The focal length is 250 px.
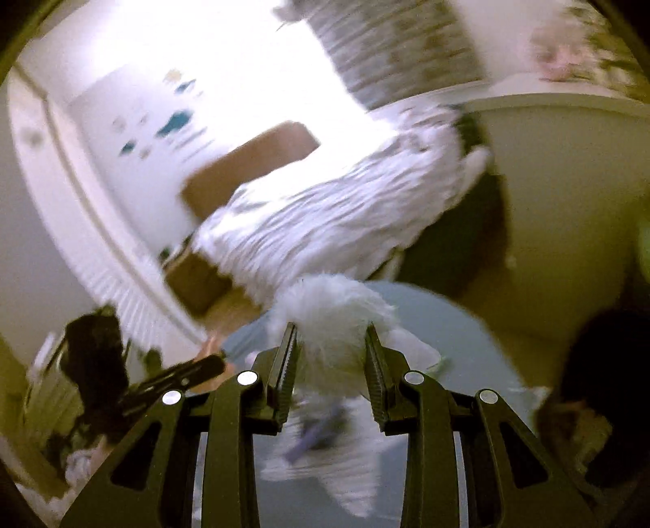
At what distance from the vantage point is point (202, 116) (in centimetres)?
201.1

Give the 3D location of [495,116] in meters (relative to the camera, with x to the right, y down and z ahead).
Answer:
(0.332, -0.306, 0.343)

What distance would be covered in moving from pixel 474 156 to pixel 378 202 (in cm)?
57.2

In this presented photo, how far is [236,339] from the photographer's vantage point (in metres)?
0.479

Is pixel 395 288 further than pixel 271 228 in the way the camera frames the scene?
No

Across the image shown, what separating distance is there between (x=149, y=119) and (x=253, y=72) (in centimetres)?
126.5

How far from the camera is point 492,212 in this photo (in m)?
0.963

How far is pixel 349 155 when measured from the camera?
1.862 m

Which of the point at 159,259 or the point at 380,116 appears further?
the point at 159,259

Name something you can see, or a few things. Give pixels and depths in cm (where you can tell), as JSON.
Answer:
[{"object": "bed", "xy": [325, 219]}, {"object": "white fluffy wad", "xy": [331, 321], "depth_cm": 11.3}, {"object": "tabletop", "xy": [443, 321], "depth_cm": 29.6}]

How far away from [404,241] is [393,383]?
0.677 meters

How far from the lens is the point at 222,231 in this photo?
182.4 centimetres

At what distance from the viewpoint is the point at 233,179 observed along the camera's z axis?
2.254m

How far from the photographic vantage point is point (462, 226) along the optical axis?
82.5 cm

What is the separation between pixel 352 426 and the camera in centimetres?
24.9

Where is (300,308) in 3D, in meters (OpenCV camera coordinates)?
(-0.013, 0.017, 0.120)

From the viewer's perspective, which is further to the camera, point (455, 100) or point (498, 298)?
point (455, 100)

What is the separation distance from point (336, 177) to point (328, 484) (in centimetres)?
166.3
